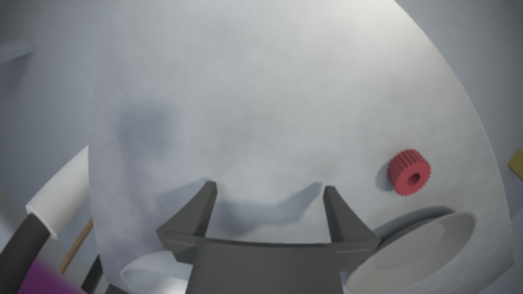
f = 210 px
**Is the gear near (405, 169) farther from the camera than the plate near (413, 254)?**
No

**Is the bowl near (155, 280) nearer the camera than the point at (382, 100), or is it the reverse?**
The point at (382, 100)

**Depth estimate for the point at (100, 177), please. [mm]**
158 mm

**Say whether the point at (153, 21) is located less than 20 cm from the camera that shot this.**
Yes

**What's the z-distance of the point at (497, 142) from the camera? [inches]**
39.4 in

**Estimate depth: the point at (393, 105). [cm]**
11.1 cm

